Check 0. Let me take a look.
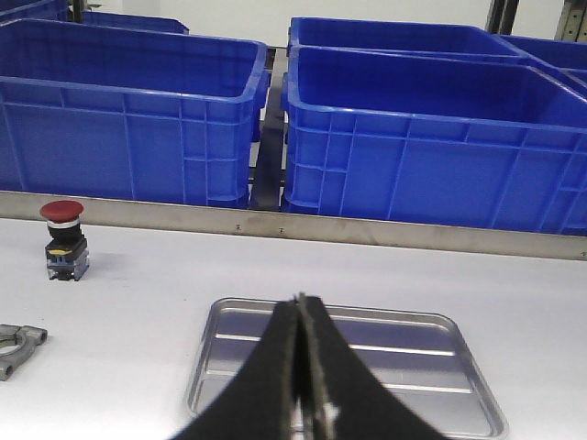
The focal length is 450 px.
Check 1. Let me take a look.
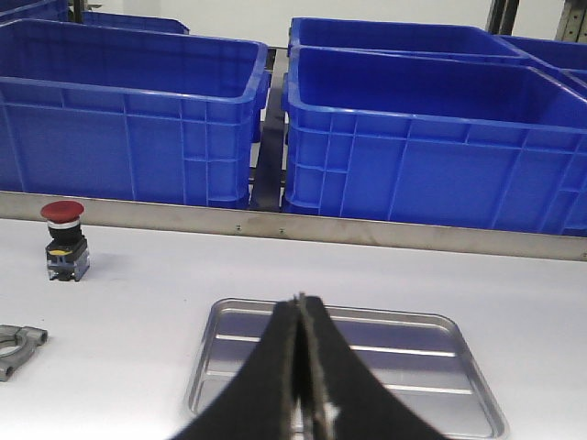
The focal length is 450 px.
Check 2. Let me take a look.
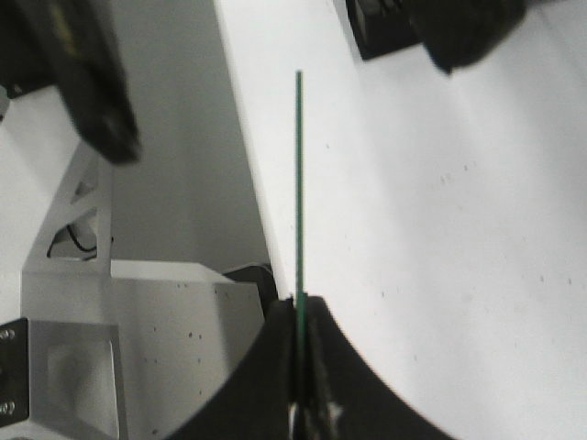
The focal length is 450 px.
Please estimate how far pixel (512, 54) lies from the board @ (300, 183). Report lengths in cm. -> Around 18.0cm.
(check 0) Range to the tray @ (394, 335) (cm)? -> Around 42.9cm.
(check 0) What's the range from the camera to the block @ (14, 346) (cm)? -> Around 37.4cm.
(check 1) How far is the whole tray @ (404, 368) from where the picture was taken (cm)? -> Around 38.8cm.
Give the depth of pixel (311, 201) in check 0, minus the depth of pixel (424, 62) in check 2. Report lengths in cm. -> 25.3cm.
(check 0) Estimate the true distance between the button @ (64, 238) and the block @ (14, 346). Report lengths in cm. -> Around 11.7cm.
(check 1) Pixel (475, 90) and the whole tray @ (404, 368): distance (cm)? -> Around 60.4cm.
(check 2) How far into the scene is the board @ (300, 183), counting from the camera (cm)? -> Around 30.5cm.
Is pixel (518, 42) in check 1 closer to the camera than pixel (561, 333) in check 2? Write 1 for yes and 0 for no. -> 0
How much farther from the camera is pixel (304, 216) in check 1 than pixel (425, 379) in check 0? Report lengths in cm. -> 21.2cm.
